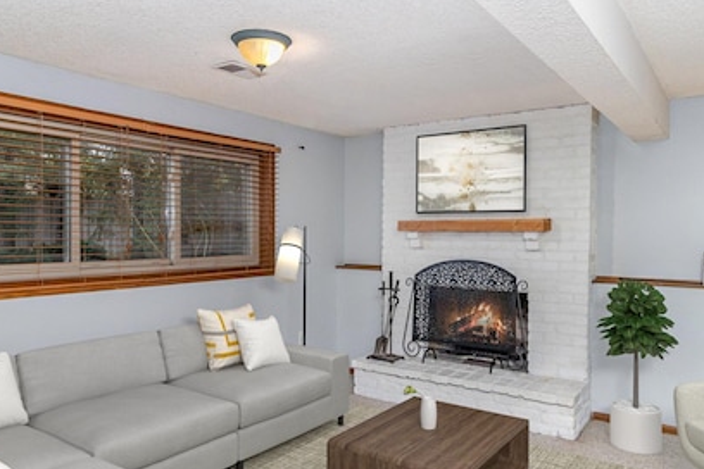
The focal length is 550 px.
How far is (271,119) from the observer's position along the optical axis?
16.0ft

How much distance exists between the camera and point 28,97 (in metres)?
3.30

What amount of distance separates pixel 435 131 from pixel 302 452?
115 inches

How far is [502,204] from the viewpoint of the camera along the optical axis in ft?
14.9

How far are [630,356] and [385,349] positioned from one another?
81.3 inches

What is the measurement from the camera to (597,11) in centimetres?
208

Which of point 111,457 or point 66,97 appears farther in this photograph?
point 66,97

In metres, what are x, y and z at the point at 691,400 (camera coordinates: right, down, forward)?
(1.84, 0.90, 2.88)

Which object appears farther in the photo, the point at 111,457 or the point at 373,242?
the point at 373,242

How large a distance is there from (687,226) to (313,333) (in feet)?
11.0

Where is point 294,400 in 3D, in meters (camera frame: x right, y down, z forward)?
(-0.37, 1.08, 3.49)

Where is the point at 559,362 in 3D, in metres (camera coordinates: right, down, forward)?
(1.64, 1.02, 4.23)

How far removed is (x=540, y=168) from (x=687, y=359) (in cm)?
179

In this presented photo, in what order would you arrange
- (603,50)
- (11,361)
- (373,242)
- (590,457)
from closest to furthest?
(603,50), (11,361), (590,457), (373,242)

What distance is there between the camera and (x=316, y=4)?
7.96 ft

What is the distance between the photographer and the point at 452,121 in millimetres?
4809

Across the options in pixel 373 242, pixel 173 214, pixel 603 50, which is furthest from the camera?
pixel 373 242

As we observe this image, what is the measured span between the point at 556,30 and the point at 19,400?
3.01 meters

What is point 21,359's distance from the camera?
9.65 feet

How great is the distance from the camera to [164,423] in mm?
2780

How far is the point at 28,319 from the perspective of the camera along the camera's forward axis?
329cm

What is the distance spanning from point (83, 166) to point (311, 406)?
2.18m

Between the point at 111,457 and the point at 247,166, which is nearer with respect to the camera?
the point at 111,457
